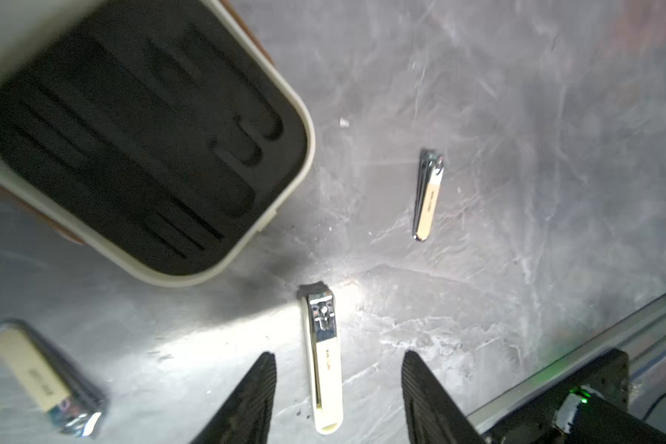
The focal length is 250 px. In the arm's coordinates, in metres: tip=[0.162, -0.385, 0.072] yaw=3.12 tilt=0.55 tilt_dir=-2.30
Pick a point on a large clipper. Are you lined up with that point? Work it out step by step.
Large clipper: pixel (325, 357)
Spot straight below the gripper: (311, 311)
Error right in the picture ≈ 0.008 m
Error up in the picture ≈ -0.027 m
Picture right, in the arm's axes = (cos(yaw), sin(yaw)) = (cos(3.12), sin(3.12)) = (-1.000, 0.022)
Picture up, in the arm's axes = (-sin(yaw), cos(yaw)) = (-0.022, -1.000)
Move = error right × picture right + error up × picture up = 0.008 × (-1.000, 0.022) + (-0.027) × (-0.022, -1.000) = (-0.007, 0.027) m
Goal = tip + move = (0.162, -0.385) + (-0.007, 0.027) = (0.155, -0.358) m
Distance to move = √((-0.007)² + 0.027²) = 0.028 m
Lined up (within 0.02 m)? 0.028 ≥ 0.02, so no
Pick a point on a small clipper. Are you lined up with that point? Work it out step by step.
Small clipper: pixel (428, 195)
Spot straight below the gripper: (311, 311)
Error right in the picture ≈ 0.083 m
Error up in the picture ≈ 0.063 m
Picture right, in the arm's axes = (cos(yaw), sin(yaw)) = (cos(3.12), sin(3.12)) = (-1.000, 0.022)
Picture up, in the arm's axes = (-sin(yaw), cos(yaw)) = (-0.022, -1.000)
Move = error right × picture right + error up × picture up = 0.083 × (-1.000, 0.022) + 0.063 × (-0.022, -1.000) = (-0.084, -0.061) m
Goal = tip + move = (0.162, -0.385) + (-0.084, -0.061) = (0.078, -0.446) m
Distance to move = √((-0.084)² + (-0.061)²) = 0.104 m
Lined up (within 0.02 m)? 0.104 ≥ 0.02, so no
